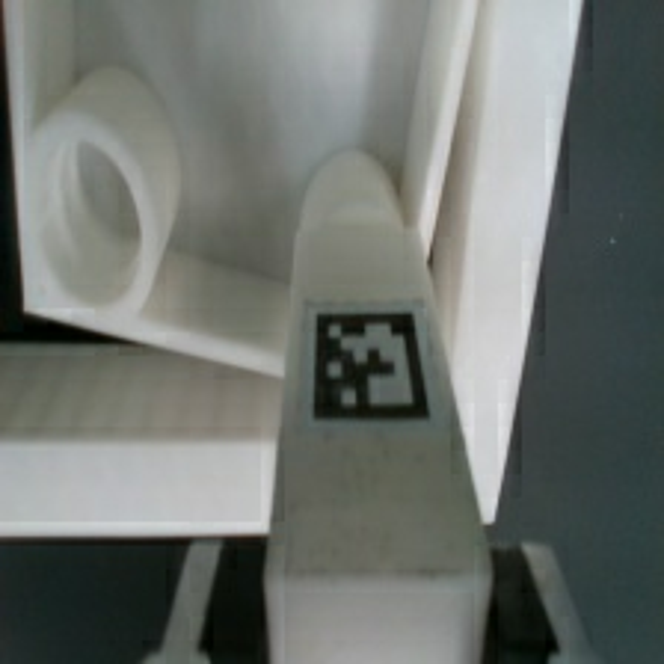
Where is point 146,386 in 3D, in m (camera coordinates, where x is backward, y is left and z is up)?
(-0.146, 0.059, -0.011)

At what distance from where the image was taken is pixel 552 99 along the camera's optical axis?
0.110 meters

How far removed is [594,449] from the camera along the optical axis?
18.3cm

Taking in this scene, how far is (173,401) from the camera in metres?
0.143

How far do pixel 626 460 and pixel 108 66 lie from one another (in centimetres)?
19.9

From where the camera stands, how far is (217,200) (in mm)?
144

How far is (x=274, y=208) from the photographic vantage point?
5.75 inches

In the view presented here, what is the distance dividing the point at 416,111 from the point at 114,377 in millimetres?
104

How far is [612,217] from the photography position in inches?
6.08

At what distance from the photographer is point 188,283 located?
14.2 centimetres

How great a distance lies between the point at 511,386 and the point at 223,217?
0.090m

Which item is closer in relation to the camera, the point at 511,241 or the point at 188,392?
the point at 511,241

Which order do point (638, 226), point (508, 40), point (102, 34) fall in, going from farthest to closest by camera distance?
point (638, 226)
point (102, 34)
point (508, 40)

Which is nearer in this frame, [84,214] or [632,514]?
[84,214]

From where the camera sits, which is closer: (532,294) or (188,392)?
(532,294)

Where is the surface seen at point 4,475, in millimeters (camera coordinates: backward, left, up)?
(-134, 95, -24)

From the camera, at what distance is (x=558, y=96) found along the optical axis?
4.34 inches

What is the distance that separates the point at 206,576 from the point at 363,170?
0.268 ft

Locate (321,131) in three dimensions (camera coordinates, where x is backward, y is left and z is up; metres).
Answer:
(-0.140, 0.005, 0.033)

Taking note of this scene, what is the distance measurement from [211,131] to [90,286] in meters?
0.041

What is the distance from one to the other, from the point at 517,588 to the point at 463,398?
5.9cm

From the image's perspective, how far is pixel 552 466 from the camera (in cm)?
18.4

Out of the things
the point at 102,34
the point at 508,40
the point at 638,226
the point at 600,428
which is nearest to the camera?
the point at 508,40
